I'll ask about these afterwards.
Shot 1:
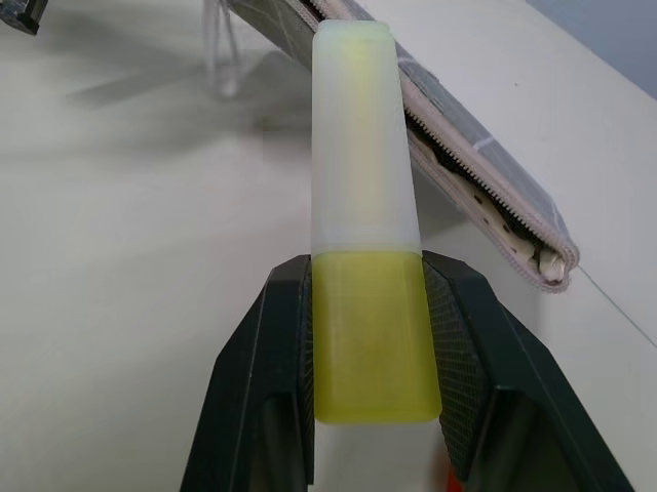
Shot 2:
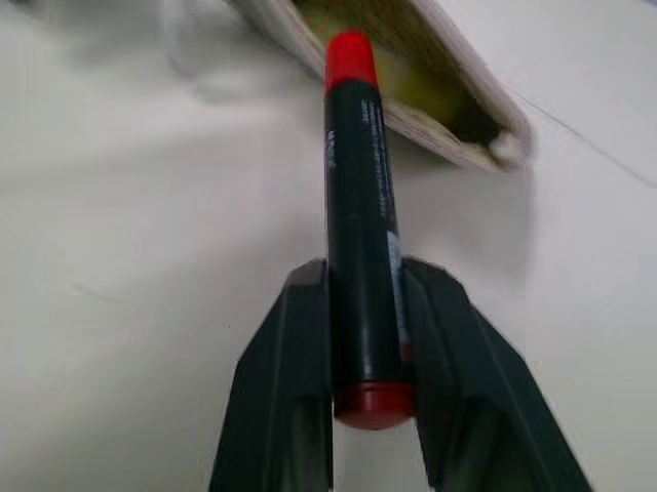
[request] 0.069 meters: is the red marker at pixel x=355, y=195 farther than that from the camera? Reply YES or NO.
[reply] YES
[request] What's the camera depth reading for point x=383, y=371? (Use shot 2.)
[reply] 0.07 meters
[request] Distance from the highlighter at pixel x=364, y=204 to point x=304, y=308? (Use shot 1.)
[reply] 0.03 meters
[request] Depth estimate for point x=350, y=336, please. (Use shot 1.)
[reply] 0.08 meters
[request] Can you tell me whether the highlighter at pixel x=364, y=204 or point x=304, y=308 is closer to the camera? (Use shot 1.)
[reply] point x=304, y=308
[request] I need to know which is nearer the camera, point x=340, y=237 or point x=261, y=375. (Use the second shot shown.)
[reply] point x=261, y=375
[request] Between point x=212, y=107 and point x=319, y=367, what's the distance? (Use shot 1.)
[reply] 0.19 meters
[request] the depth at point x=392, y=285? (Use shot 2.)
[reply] 0.09 meters
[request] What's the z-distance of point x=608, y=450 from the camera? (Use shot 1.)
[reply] 0.05 meters
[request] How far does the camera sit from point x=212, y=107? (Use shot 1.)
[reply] 0.22 meters
